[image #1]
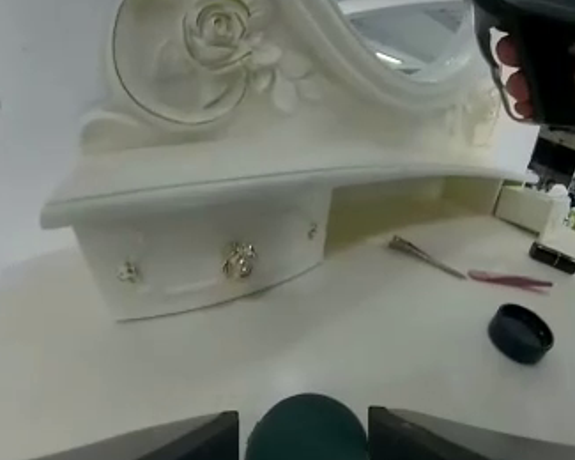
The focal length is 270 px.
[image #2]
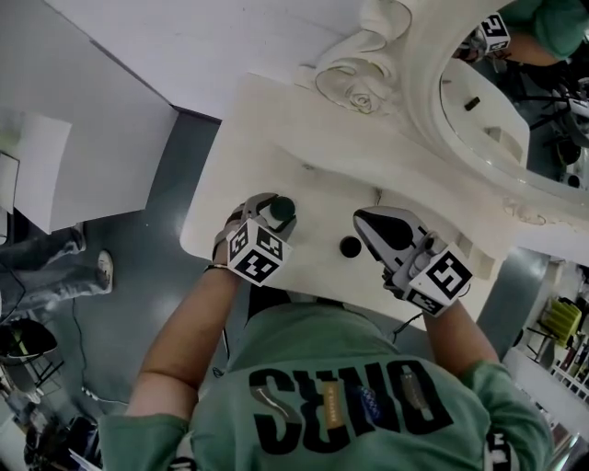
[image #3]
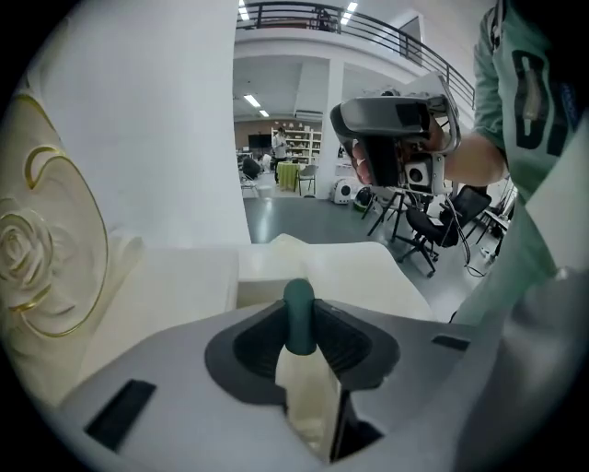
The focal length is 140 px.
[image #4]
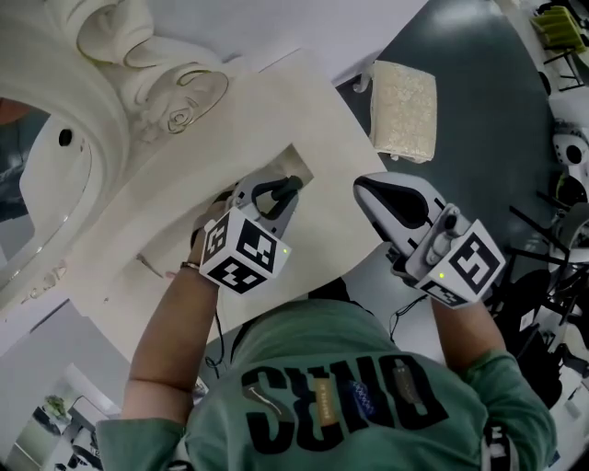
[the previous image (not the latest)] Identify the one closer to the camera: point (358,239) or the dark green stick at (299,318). Going with the dark green stick at (299,318).
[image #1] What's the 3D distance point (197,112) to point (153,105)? About 3.8cm, straight-line.
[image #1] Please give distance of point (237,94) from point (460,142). Best guess: 42.7cm.
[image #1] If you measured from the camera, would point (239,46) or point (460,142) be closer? Point (239,46), by the look of it.
